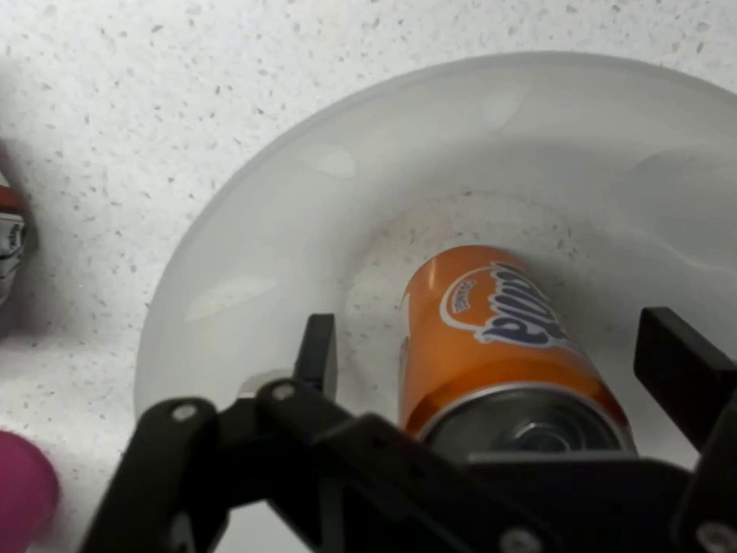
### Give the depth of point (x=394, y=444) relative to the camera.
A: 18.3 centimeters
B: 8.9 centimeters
B

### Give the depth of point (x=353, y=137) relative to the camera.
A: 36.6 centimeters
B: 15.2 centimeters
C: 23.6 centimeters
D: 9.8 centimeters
B

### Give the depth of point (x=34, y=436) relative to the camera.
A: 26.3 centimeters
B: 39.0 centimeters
A

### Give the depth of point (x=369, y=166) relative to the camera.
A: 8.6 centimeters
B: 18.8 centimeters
B

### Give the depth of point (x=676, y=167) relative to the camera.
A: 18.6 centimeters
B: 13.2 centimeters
A

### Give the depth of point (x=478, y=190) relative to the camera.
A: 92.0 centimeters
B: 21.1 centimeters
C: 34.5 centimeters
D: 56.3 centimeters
B

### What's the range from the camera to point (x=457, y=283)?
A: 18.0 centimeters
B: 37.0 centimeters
A

